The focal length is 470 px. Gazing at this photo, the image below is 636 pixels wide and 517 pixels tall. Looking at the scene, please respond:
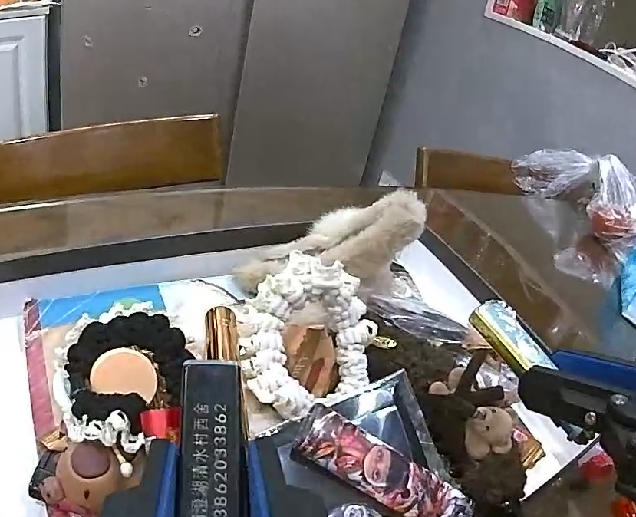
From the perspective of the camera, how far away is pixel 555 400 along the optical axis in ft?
0.544

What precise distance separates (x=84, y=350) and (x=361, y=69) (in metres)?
1.273

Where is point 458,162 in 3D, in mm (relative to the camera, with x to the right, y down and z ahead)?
(198, -136, 630)

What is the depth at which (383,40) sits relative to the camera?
1.242m

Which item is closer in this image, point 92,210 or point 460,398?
point 460,398

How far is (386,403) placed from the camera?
0.568 feet

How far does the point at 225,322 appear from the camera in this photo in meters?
0.178

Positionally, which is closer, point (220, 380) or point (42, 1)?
point (220, 380)

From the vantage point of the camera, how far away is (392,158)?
4.765 feet

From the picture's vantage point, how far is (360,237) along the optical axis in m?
0.244

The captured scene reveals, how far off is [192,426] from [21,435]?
0.122 metres

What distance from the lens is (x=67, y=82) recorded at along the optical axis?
92.9cm

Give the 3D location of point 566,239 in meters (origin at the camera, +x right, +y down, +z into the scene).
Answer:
(0.335, -0.036, 0.569)

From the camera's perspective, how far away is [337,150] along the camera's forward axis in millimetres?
1404

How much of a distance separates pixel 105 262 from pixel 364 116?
1.239 meters

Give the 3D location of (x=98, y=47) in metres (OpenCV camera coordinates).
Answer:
(-0.465, -0.502, 0.920)

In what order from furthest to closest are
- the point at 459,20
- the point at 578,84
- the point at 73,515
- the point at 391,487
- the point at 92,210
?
the point at 459,20
the point at 578,84
the point at 92,210
the point at 391,487
the point at 73,515

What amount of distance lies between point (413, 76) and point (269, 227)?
119.9cm

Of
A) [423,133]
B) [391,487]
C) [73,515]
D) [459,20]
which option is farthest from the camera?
[423,133]

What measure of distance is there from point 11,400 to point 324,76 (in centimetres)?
120.9

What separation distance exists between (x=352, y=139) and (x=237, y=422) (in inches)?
53.57

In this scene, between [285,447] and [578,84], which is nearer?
[285,447]

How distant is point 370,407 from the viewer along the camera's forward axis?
0.557 feet
